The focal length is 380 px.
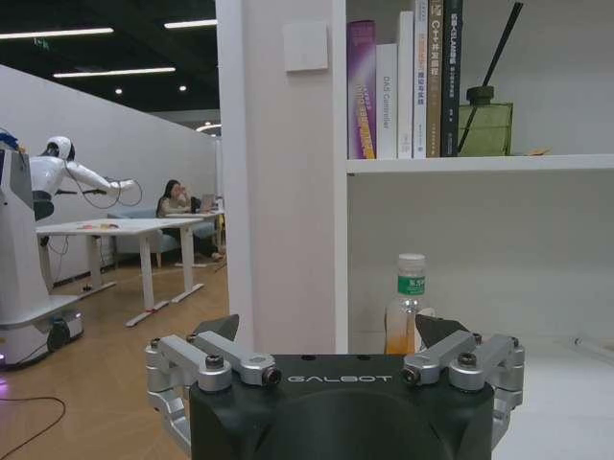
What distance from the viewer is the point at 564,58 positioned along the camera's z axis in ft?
2.238

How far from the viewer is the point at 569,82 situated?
68.7cm

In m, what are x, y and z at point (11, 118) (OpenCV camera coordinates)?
(-2.833, -1.128, 3.579)

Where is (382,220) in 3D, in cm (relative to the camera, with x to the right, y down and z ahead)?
(15.0, -3.0, 76.5)

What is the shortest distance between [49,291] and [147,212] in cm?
185.3

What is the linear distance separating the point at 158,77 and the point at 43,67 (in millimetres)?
1897

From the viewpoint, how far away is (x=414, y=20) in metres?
0.533

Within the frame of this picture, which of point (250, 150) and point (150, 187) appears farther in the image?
point (150, 187)

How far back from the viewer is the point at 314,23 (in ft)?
2.400

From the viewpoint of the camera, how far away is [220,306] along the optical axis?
3.401m

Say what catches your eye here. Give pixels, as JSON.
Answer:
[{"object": "white-capped bottle", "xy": [409, 316]}]

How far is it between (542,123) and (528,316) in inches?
14.92

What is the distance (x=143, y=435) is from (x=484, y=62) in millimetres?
1859

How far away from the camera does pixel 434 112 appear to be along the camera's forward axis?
0.547m

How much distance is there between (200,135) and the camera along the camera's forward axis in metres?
7.260

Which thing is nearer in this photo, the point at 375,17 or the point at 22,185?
the point at 375,17

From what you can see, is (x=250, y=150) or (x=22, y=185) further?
(x=22, y=185)

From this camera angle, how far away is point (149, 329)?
2869 mm
